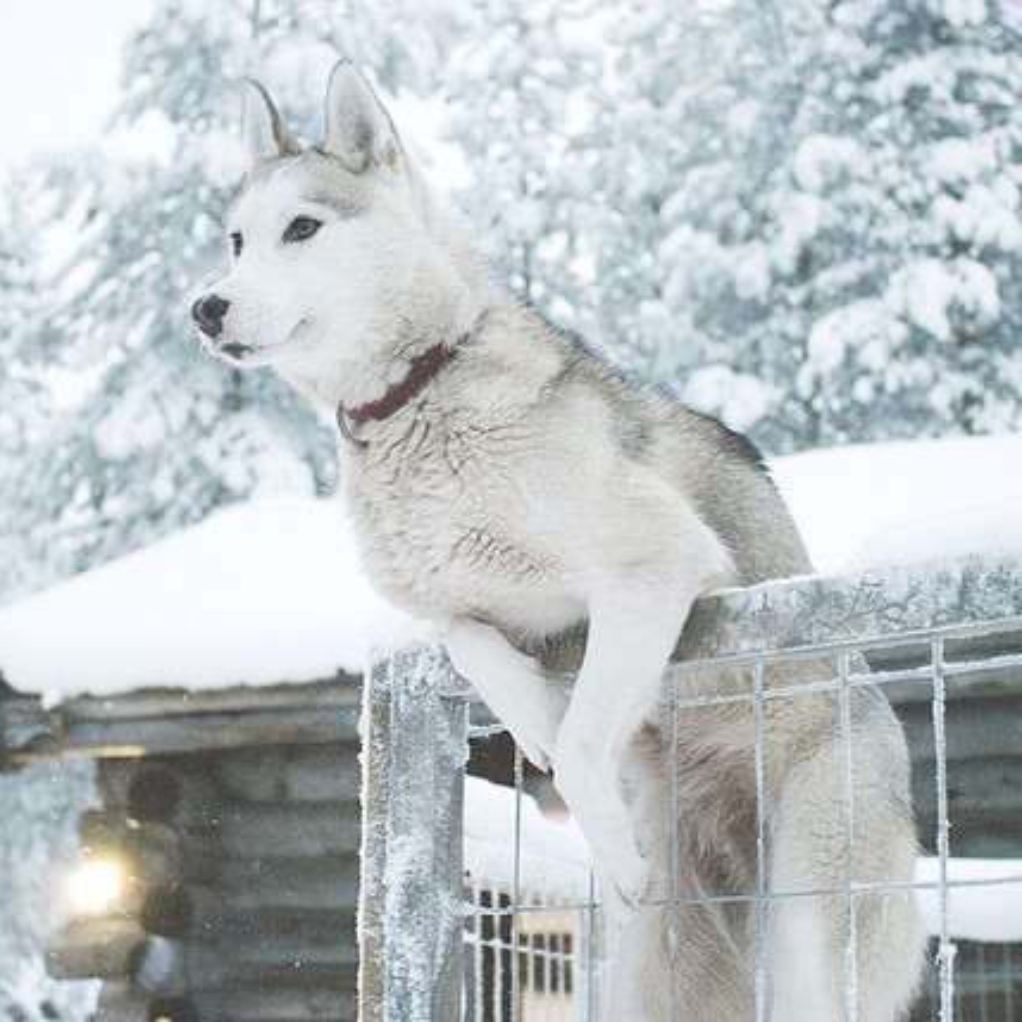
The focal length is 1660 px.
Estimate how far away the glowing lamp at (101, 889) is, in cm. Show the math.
Edge pixels: (64, 885), (129, 885)
Real span ≈ 27.1 cm
Span in the image = 129 − 64 = 65 px
Depth = focal length × real span ÷ span in the image = 1660 × 27.1 ÷ 65 = 692.1 cm
